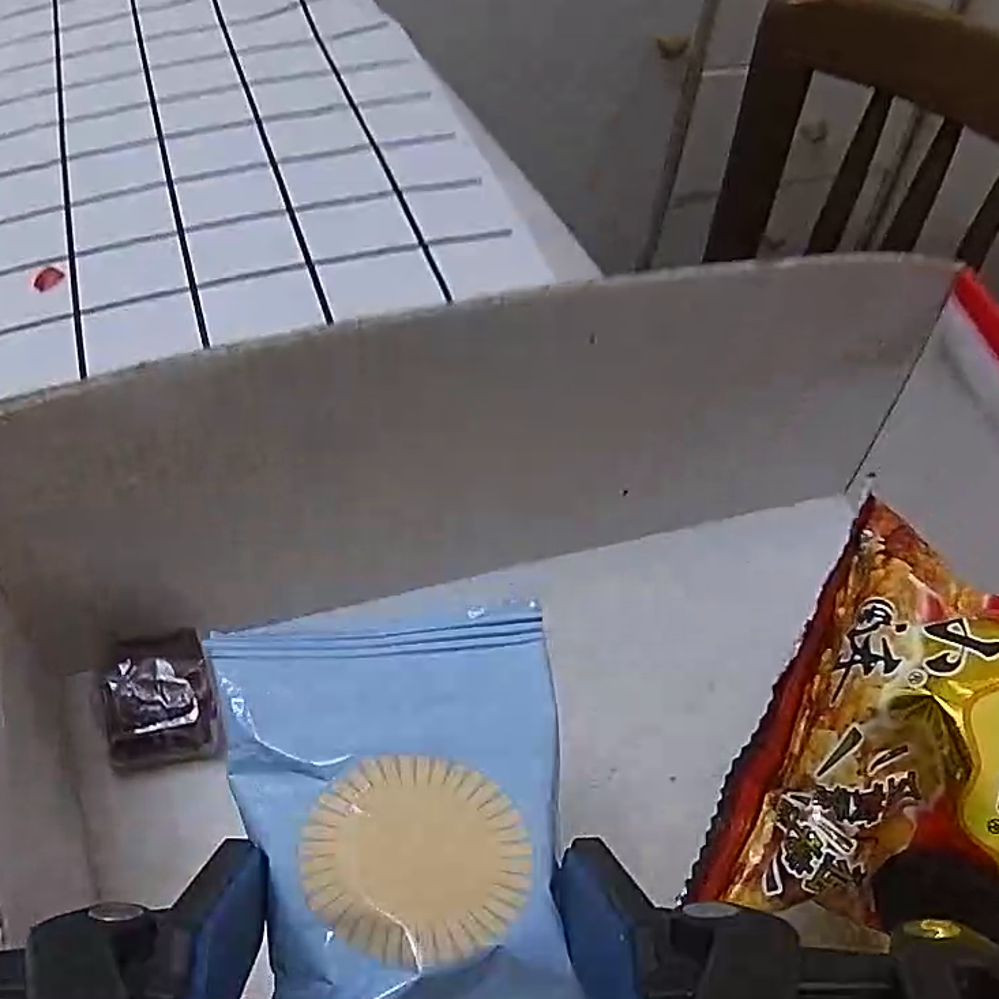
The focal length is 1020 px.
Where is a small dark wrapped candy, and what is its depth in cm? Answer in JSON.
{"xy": [156, 701], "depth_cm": 26.5}
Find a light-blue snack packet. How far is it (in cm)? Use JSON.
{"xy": [409, 841], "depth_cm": 14.6}
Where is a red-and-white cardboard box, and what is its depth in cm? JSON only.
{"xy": [424, 434], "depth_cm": 25.1}
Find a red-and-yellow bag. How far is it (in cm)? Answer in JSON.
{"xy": [983, 759], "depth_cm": 15.3}
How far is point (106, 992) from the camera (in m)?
0.083
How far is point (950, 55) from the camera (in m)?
0.524
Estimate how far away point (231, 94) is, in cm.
45.3
